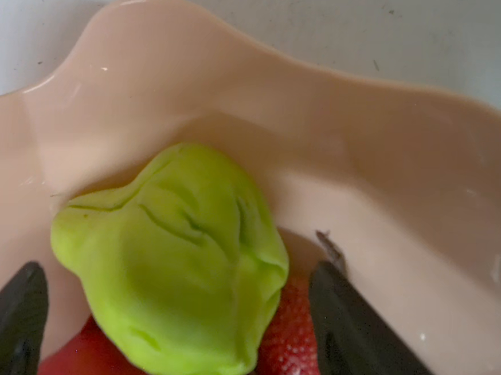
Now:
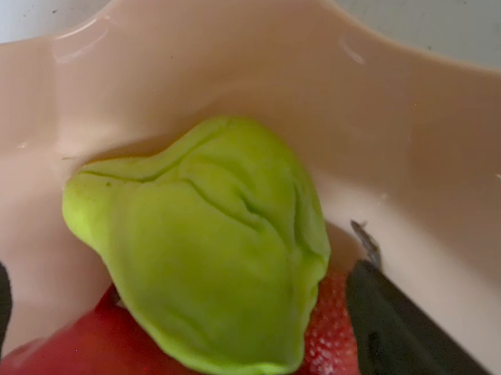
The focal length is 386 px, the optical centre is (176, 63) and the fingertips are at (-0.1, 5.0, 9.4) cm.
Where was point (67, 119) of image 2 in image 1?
[50, 160]
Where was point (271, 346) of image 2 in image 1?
[219, 351]
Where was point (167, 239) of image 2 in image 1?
[125, 260]
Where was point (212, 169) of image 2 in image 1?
[162, 194]
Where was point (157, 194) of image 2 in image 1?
[120, 220]
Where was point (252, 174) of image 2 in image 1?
[196, 195]
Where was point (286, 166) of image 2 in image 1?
[228, 184]
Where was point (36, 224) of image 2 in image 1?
[36, 255]
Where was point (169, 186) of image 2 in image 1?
[128, 213]
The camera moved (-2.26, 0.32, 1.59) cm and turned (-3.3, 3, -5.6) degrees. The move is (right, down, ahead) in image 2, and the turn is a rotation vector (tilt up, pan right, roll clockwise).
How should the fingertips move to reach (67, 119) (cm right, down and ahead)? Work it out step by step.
In image 1: (50, 160)
Lens distortion: small
Corrected for the turn = (50, 160) rotated by (3.3, -3, 5.6) degrees = (21, 125)
Disparity in x = 21 - 67 = -46 px
Pixels from centre = 21 - 176 = -155 px
Depth = (focal length * move right - pixels from centre * move ahead) / disparity = (386 * (-2.26) - (-155) * 1.59) / (-46) = (-872.36 - (-246.45)) / (-46) = -625.91 / (-46) = 13.6 cm
Right of the camera = (x - centre x) * depth / focal length = (67 - 176) * 13.6 / 386 = -3.8 cm
Down from the camera = (y - centre y) * depth / focal length = (119 - 63) * 13.6 / 386 = 2.0 cm
Offset = (right, down, depth) - fingertips = (-3.8, 2.0, 13.6) - (-0.1, 5.0, 9.4) = (-3.7, -3.0, 4.2) cm
Would closing now pinch that exact spot? no
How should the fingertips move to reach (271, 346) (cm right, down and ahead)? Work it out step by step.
In image 1: (219, 351)
Lens distortion: small
Corrected for the turn = (219, 351) rotated by (3.3, -3, 5.6) degrees = (171, 319)
Disparity in x = 171 - 271 = -100 px
Pixels from centre = 171 - 176 = -5 px
Depth = (focal length * move right - pixels from centre * move ahead) / disparity = (386 * (-2.26) - (-5) * 1.59) / (-100) = (-872.36 - (-7.95)) / (-100) = -864.41 / (-100) = 8.6 cm
Right of the camera ≈ 2.1 cm
Down from the camera ≈ 5.9 cm
Offset = (right, down, depth) - fingertips = (2.1, 5.9, 8.6) - (-0.1, 5.0, 9.4) = (2.2, 0.9, -0.8) cm
Would closing now pinch that exact spot? maybe
